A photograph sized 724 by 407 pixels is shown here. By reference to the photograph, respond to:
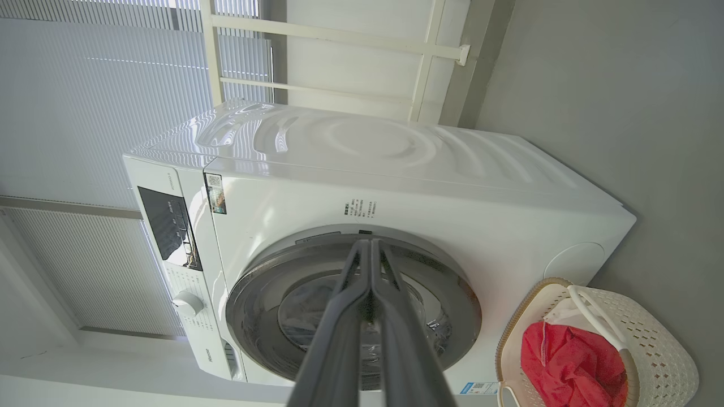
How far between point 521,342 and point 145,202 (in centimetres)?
70.1

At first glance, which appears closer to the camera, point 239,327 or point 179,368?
point 239,327

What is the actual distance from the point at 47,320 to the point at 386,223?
8.778ft

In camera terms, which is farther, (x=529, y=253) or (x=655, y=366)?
(x=529, y=253)

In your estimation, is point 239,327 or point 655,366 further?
point 239,327

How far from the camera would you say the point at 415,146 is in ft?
1.89

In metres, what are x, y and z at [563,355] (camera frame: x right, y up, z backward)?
(0.297, -0.187, -0.393)

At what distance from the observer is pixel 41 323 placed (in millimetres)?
1833

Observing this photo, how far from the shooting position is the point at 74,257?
5.682 ft

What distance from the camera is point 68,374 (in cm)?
182.4

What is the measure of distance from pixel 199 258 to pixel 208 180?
0.15 m

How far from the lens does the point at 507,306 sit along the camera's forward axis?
519 mm

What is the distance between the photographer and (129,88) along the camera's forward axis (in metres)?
1.25

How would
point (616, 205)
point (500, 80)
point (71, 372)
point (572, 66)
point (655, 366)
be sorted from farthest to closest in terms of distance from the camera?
point (71, 372)
point (500, 80)
point (572, 66)
point (616, 205)
point (655, 366)

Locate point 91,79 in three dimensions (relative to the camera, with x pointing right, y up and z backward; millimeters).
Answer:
(-1206, 664, -1224)

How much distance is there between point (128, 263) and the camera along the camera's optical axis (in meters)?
1.75

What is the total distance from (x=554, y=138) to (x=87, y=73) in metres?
1.83

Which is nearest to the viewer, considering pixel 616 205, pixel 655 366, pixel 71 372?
pixel 655 366

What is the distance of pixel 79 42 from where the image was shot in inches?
45.11

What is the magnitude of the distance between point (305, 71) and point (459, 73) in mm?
621

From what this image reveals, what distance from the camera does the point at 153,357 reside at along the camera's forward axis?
6.534 ft

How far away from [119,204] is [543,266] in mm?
1973

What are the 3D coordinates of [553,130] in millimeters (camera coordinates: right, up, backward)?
(467, 227, -655)
